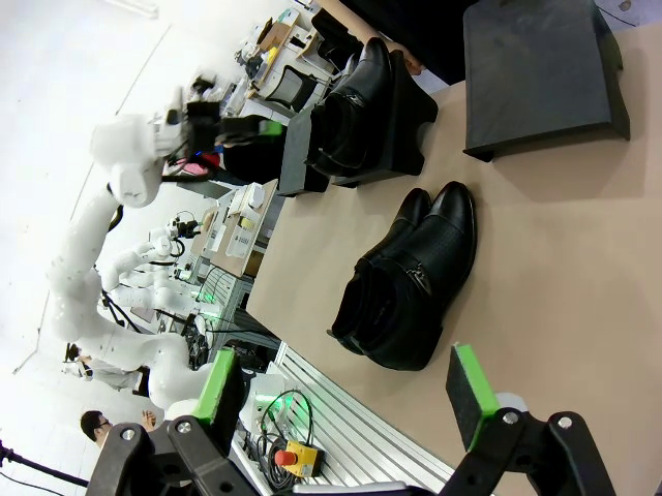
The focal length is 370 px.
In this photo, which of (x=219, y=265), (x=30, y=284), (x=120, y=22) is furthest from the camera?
(x=120, y=22)

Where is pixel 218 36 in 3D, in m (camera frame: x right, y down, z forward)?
(-1.793, -3.475, 5.031)

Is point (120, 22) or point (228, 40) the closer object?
point (120, 22)

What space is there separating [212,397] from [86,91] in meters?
5.650

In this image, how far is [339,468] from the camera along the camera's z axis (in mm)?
735

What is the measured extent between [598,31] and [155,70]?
574.6cm

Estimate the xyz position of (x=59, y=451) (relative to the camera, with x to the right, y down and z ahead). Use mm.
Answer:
(-2825, 2024, 2743)

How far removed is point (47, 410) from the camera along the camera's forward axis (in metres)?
3.098

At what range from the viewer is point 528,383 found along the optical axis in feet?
1.101

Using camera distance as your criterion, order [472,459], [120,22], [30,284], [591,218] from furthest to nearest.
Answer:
[120,22], [30,284], [591,218], [472,459]

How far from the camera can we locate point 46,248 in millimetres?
3921

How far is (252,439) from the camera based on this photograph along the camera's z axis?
1069 mm

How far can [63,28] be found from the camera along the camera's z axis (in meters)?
3.639

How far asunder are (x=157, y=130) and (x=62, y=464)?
3.953 m

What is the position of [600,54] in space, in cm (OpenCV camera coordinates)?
(28.4, -21.4, 28.0)

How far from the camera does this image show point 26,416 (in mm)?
2819

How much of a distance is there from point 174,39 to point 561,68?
5.953m

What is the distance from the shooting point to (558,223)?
370mm

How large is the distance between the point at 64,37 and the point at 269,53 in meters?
3.117

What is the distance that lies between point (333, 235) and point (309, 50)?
443.8cm

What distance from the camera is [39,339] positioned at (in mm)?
3860

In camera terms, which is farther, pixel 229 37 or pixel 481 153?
pixel 229 37

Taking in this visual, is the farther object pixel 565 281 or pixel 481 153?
pixel 481 153
